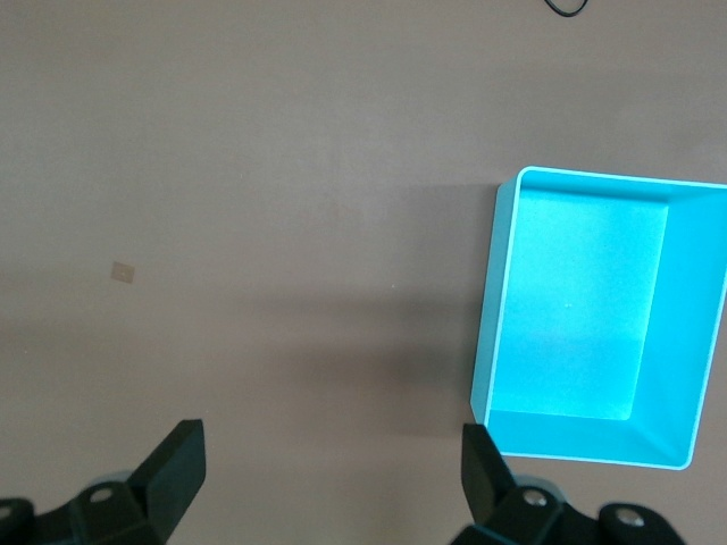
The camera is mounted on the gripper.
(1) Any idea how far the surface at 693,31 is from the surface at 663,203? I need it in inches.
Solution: 8.2 in
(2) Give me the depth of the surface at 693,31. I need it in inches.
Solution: 20.8 in
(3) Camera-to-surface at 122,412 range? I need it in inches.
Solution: 23.4 in
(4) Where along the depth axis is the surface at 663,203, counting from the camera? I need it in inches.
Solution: 21.8 in
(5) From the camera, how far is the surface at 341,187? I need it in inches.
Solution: 21.9 in
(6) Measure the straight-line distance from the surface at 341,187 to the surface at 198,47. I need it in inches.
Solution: 9.6 in
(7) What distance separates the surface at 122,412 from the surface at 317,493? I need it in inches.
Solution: 11.4 in
